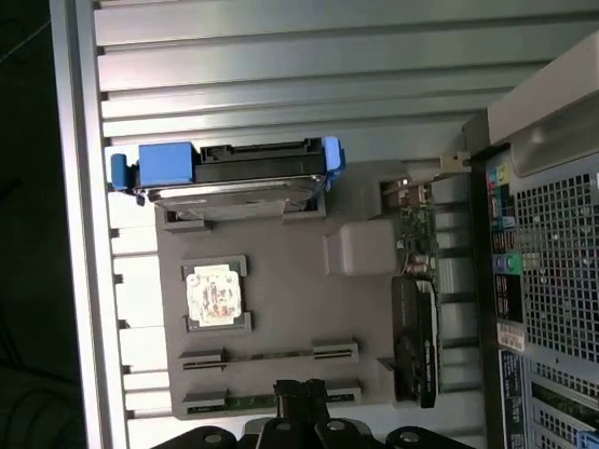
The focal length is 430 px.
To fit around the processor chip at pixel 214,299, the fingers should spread 4.3 centimeters.
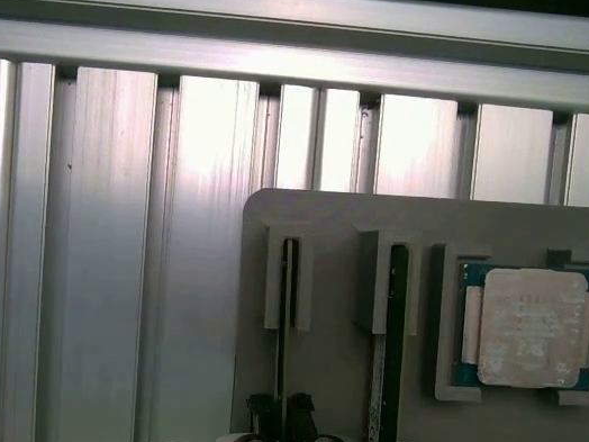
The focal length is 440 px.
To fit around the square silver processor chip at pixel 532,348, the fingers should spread 3.9 centimeters.
